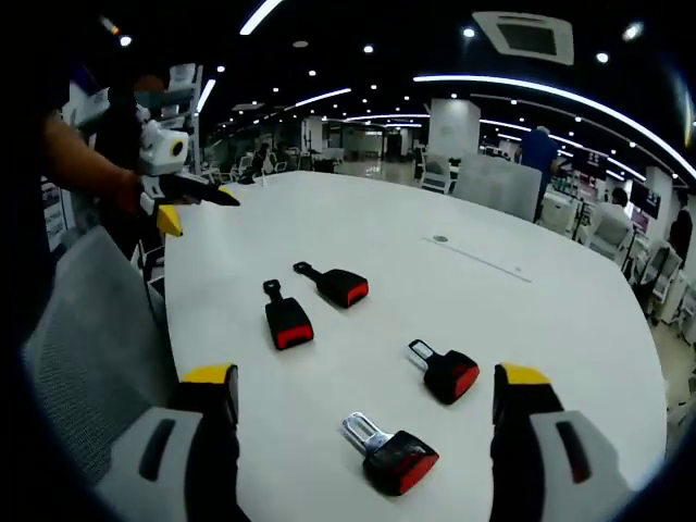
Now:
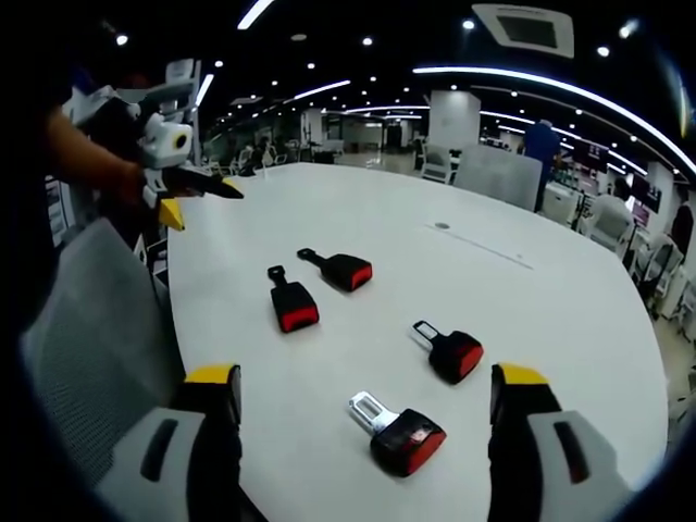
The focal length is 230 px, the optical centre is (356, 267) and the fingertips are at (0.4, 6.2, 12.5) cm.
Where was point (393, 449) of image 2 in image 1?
[386, 469]
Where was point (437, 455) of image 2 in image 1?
[429, 475]
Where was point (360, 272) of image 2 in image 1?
[356, 288]
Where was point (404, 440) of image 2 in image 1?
[396, 461]
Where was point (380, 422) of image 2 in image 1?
[373, 442]
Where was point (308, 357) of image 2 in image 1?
[303, 375]
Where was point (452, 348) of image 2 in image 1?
[448, 368]
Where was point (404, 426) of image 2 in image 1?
[396, 448]
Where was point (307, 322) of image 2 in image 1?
[301, 339]
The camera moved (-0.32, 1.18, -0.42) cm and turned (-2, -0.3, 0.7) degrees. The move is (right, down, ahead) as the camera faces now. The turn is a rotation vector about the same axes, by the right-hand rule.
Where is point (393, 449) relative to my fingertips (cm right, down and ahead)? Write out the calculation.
In image 1: (386, 469)
Lens distortion: too large to triangulate
Depth ≈ 12.8 cm
Right of the camera ≈ 2.8 cm
Down from the camera ≈ 13.4 cm
Offset = (right, down, depth) - fingertips = (2.8, 13.4, 12.8) - (0.4, 6.2, 12.5) = (2.4, 7.2, 0.3) cm
Would closing now pinch that exact spot? no
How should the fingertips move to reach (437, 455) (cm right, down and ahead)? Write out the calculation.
In image 1: (429, 475)
Lens distortion: too large to triangulate
Depth ≈ 13.8 cm
Right of the camera ≈ 6.9 cm
Down from the camera ≈ 16.1 cm
Offset = (right, down, depth) - fingertips = (6.9, 16.1, 13.8) - (0.4, 6.2, 12.5) = (6.5, 9.9, 1.3) cm
Would closing now pinch that exact spot? no
